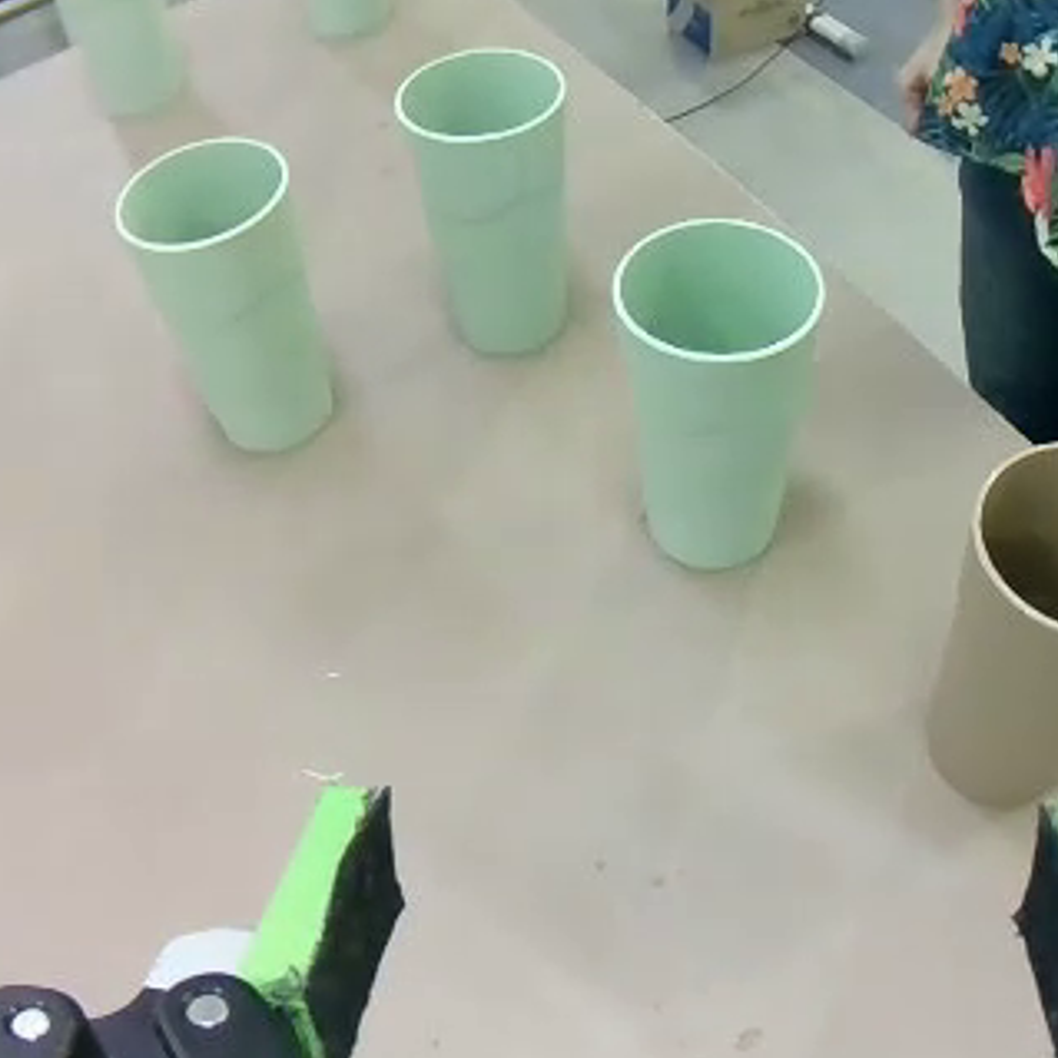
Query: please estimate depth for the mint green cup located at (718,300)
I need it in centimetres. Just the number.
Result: 53.3
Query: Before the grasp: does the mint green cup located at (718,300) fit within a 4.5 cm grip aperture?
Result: No.
